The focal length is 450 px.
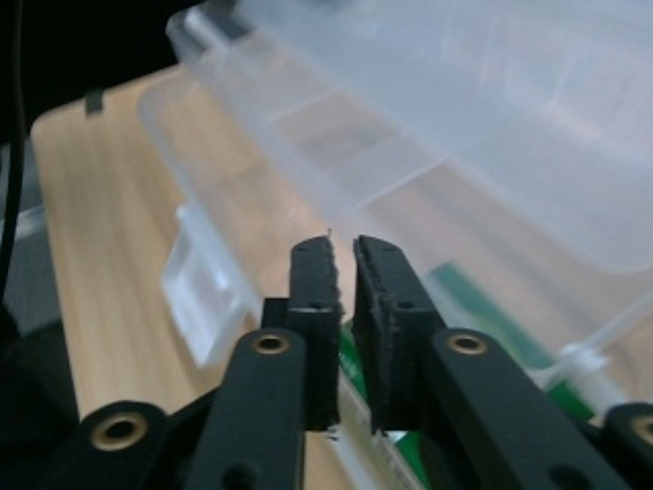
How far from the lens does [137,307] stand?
1.014ft

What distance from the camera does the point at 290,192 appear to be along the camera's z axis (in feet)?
1.225

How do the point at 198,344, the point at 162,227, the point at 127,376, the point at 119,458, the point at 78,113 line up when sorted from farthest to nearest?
the point at 78,113, the point at 162,227, the point at 127,376, the point at 198,344, the point at 119,458

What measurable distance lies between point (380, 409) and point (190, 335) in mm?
169

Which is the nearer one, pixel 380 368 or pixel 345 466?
pixel 380 368

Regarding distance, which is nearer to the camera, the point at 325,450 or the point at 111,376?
the point at 325,450

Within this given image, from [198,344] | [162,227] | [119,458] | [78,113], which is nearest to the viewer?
[119,458]

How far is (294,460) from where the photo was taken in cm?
5.1

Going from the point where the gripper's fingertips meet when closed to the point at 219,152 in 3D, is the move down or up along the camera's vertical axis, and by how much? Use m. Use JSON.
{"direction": "up", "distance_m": 0.095}

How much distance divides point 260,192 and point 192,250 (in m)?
0.141

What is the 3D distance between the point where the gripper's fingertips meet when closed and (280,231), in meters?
0.237

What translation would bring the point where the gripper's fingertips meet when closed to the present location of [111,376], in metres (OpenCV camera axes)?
(-0.141, 0.078, 0.163)

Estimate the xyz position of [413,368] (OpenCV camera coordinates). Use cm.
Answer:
(1.5, 2.2, 7.9)

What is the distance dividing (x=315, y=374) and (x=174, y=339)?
233 mm

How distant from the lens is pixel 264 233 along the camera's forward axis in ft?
1.131

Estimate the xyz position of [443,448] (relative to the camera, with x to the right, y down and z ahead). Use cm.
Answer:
(1.8, 3.1, 6.9)

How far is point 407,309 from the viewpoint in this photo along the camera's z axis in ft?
0.261

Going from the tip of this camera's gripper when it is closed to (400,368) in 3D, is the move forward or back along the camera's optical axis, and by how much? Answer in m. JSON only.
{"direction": "back", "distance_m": 0.034}

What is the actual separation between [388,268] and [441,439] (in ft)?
0.117

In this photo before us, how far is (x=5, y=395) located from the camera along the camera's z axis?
0.308 metres

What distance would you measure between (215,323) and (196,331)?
0.64 inches

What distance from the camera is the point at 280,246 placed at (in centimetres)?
33.5

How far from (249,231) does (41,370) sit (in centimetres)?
22.7

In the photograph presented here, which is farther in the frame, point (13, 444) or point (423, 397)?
point (13, 444)

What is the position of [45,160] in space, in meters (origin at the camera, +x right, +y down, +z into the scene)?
(-0.286, -0.086, 0.437)

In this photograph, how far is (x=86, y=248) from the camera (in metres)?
0.350

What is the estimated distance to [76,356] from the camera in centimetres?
28.7
